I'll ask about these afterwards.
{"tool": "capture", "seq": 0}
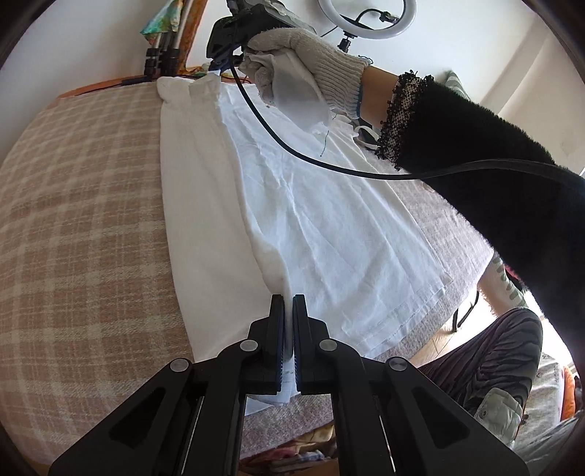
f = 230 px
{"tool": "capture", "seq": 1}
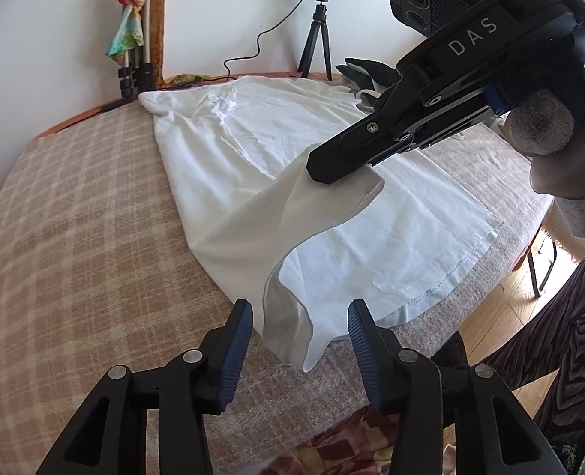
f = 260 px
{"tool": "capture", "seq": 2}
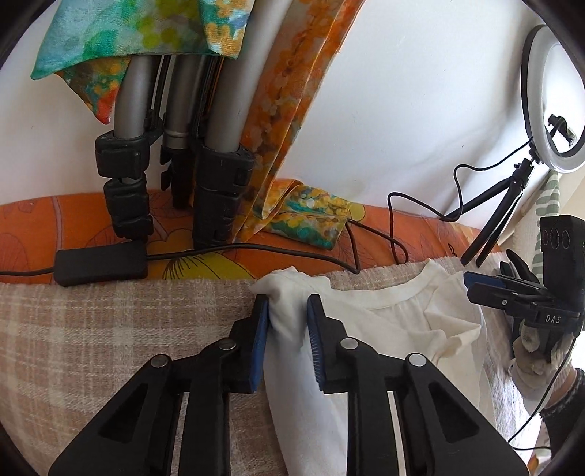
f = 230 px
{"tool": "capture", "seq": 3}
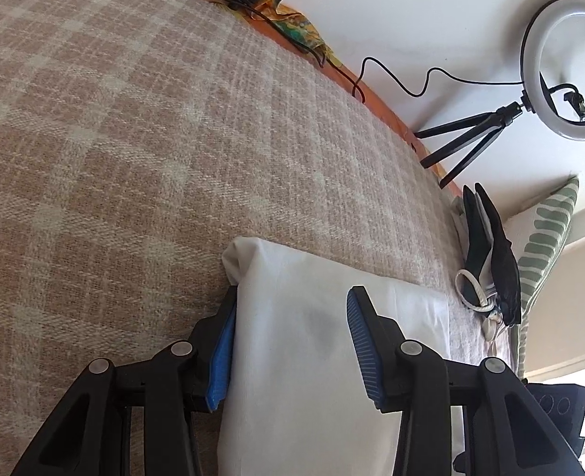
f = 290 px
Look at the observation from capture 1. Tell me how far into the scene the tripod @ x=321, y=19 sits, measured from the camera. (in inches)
17.9
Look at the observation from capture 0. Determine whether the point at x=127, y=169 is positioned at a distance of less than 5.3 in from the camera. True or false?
False
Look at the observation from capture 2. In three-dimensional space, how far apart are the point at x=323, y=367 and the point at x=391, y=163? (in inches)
8.1
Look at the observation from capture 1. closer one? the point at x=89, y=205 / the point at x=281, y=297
point at x=281, y=297
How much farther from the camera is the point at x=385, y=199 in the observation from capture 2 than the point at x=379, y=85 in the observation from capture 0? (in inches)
4.0
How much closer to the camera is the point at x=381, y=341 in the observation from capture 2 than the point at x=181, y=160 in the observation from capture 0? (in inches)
2.7
